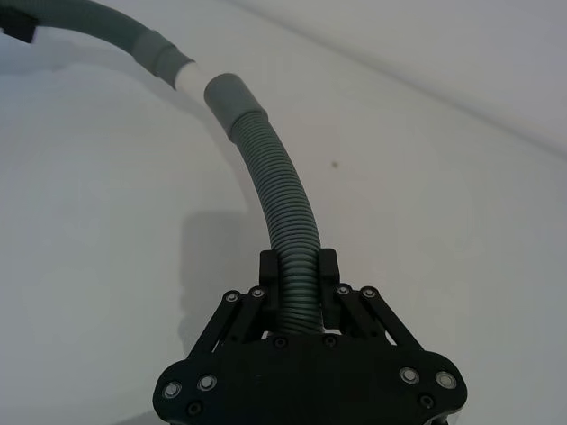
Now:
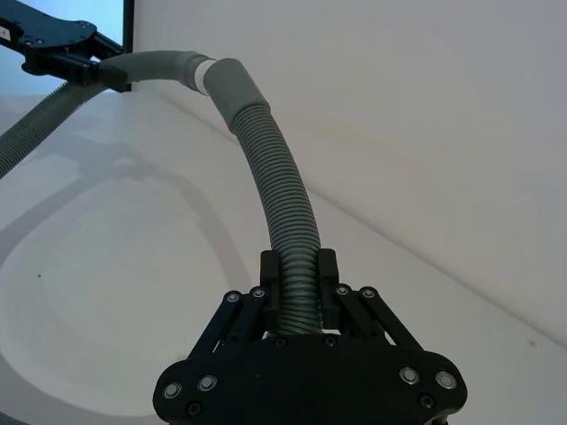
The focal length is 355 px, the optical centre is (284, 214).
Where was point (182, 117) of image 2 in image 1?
out of view
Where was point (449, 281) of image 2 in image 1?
[516, 138]
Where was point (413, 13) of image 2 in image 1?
out of view
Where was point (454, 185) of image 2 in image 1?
out of view
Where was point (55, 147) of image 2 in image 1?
out of view
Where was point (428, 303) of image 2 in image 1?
[496, 177]
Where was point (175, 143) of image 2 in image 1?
out of view
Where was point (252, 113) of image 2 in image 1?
moved
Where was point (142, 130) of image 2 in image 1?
out of view
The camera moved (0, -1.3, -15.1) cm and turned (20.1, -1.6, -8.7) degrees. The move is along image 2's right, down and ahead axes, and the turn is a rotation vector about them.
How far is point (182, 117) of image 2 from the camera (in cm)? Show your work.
Same point in image 1: out of view, so can't triangulate
Depth by eye ≈ 66.6 cm
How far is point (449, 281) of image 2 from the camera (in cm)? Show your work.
Same point in image 1: (516, 138)
Lens distortion: small
Corrected for the turn = (516, 138) rotated by (-20.1, 1.6, 8.7) degrees = (531, 301)
Shift in x = 531 - 449 = 82 px
Pixels from centre = 531 - 284 = 247 px
Depth = (focal length · move right - pixels from centre · move ahead) / shift = (355 · 0 - 247 · (-15.1)) / 82 = (0 - (-3729.7)) / 82 = 3729.7 / 82 = 45.5 cm
